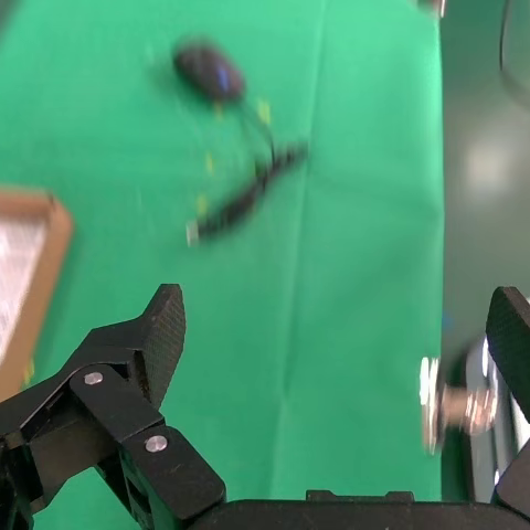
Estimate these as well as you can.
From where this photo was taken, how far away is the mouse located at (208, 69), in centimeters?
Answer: 58.1 cm
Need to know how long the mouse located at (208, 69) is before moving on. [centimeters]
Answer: 9.3 cm
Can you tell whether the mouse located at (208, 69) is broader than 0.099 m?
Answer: no
